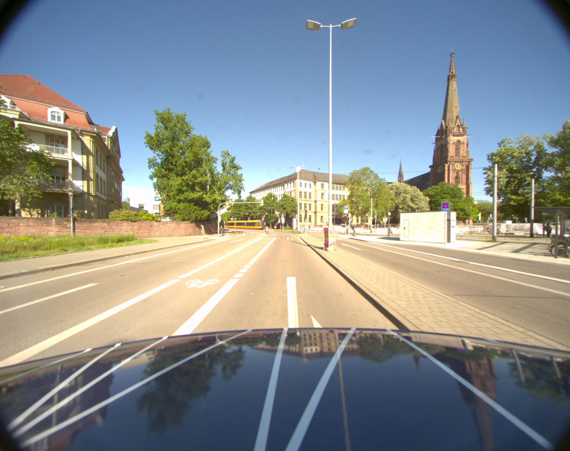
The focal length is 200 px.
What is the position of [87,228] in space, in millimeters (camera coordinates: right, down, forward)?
(-20731, 25, 20926)

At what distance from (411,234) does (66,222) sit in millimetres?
33872

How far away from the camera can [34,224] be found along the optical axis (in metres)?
18.5

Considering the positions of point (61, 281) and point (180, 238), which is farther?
point (180, 238)

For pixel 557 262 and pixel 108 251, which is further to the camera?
pixel 108 251

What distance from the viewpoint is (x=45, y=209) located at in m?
27.3

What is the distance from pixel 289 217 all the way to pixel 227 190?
35823mm

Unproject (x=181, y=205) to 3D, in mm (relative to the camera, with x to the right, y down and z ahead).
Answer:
(-16242, -3418, 31166)

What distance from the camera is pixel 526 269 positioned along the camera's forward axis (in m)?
7.86

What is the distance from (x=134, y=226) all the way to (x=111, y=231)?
2.19 meters

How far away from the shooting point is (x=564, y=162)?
34.7 metres

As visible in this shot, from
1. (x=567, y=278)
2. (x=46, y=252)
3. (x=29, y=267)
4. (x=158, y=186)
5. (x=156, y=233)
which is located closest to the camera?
(x=567, y=278)

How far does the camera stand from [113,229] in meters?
22.5

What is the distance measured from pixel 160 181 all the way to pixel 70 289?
1354 inches

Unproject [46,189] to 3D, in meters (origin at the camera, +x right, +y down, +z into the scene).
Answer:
(-30.33, -4.84, 25.34)

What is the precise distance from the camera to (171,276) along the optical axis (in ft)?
23.0

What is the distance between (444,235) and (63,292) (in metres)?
22.8

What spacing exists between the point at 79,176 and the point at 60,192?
4307 mm

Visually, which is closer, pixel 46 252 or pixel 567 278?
pixel 567 278

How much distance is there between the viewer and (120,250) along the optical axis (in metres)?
13.8

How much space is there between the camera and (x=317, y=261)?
9.18m

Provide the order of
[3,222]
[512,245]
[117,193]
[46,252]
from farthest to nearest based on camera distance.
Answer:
[117,193] > [3,222] > [512,245] > [46,252]

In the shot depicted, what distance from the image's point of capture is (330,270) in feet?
23.7
